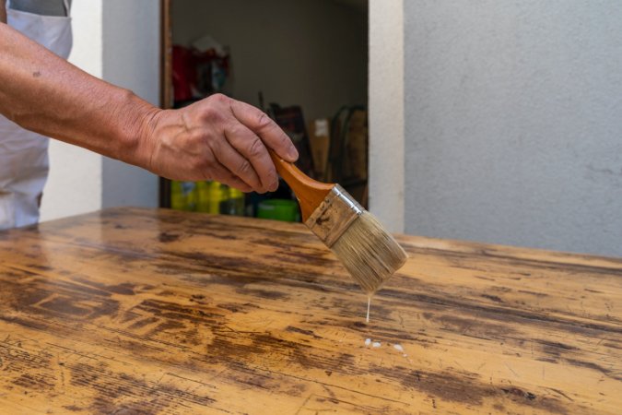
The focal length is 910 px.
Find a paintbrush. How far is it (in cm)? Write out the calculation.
Pixel: (344, 227)
Edges: (270, 151), (390, 275)
Apparent span = √((390 - 270)² + (275 - 151)²) = 173 px
Real span ≈ 14.7 cm
Depth = focal length × real span / apparent span = 910 × 14.7 / 173 = 77.3 cm
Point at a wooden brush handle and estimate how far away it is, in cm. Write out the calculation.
Pixel: (301, 185)
Edges: (268, 148), (319, 205)
Apparent span = √((319 - 268)² + (205 - 148)²) = 76 px
Real span ≈ 6.7 cm
Depth = focal length × real span / apparent span = 910 × 6.7 / 76 = 80.2 cm
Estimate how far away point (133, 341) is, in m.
0.723
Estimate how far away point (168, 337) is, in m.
0.732
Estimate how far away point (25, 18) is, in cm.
111.6
